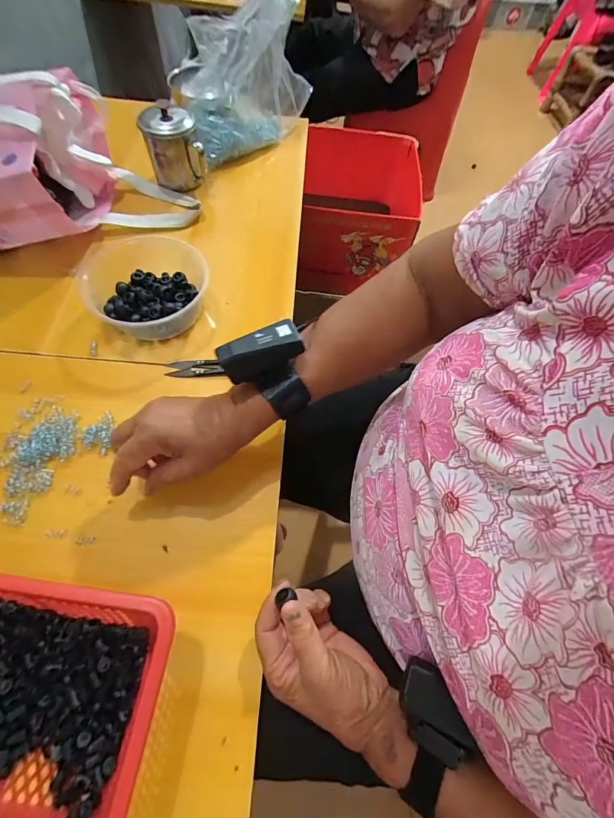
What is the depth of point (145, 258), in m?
0.412
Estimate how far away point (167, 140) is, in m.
0.516
